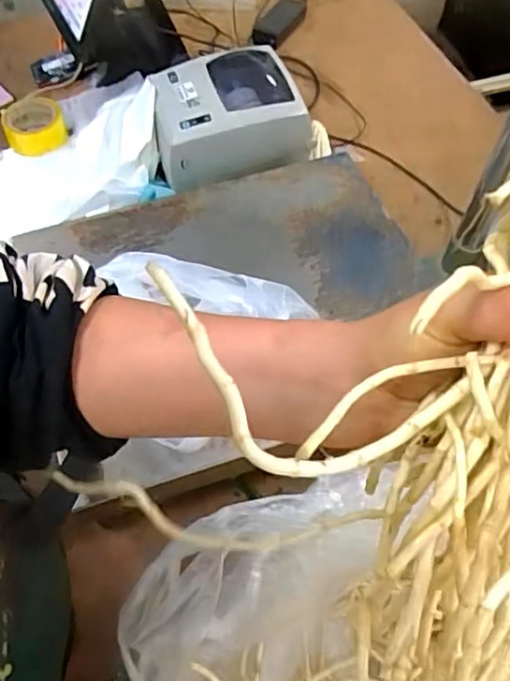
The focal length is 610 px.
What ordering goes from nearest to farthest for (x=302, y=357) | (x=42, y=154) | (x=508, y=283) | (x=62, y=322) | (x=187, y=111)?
(x=508, y=283) → (x=302, y=357) → (x=62, y=322) → (x=187, y=111) → (x=42, y=154)

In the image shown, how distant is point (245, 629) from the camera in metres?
0.527

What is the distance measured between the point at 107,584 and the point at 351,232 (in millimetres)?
536

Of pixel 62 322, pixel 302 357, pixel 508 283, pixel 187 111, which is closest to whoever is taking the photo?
pixel 508 283

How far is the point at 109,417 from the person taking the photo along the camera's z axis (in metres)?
0.371

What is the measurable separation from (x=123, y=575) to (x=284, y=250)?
17.30 inches

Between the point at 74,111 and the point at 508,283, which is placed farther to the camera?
the point at 74,111

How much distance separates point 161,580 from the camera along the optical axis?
1.773 ft

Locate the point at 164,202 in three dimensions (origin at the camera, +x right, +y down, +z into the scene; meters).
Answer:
(-0.125, -0.188, 0.836)

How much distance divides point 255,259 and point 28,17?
936mm

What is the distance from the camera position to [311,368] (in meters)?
0.323

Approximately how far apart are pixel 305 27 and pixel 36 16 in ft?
1.899

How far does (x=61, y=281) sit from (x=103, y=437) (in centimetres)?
10.9

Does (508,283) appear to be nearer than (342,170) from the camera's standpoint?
Yes

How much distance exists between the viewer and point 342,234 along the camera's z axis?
0.830 metres

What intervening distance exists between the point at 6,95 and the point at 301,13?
0.612 metres

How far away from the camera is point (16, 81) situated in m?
1.197

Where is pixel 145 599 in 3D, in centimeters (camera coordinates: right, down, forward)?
(-9.5, 22.4, 52.3)

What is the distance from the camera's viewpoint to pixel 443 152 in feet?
4.033

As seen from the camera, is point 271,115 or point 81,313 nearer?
point 81,313

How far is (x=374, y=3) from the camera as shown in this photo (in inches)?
51.81

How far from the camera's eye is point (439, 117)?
1225 mm

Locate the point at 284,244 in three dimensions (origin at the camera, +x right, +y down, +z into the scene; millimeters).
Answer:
(36, -122, 796)
